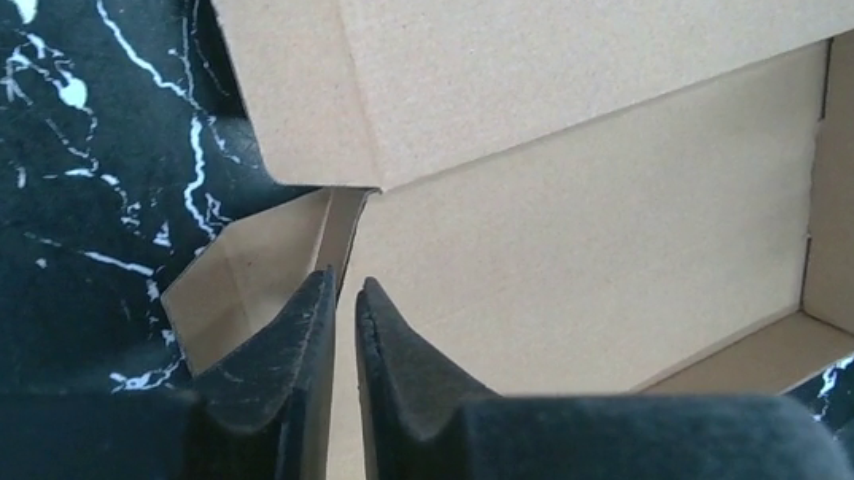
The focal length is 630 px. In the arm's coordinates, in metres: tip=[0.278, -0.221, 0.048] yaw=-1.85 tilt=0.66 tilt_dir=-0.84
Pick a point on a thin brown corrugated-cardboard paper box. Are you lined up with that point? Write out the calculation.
Thin brown corrugated-cardboard paper box: at (544, 35)
Spot straight below the gripper: (302, 244)
Gap right in the picture ≈ 0.053 m
Gap up in the picture ≈ 0.058 m
Picture right, in the arm's axes = (cos(yaw), sin(yaw)) = (cos(-1.85), sin(-1.85)) = (-0.276, -0.961)
Picture up, in the arm's axes = (-sin(yaw), cos(yaw)) = (0.961, -0.276)
Move = gap right × picture right + gap up × picture up = 0.053 × (-0.276, -0.961) + 0.058 × (0.961, -0.276) = (0.041, -0.067) m
Target = tip + move = (0.278, -0.221) + (0.041, -0.067) = (0.319, -0.288) m
Distance to move = √(0.041² + (-0.067)²) = 0.079 m
Lined up (within 0.02 m)? 0.079 ≥ 0.02, so no
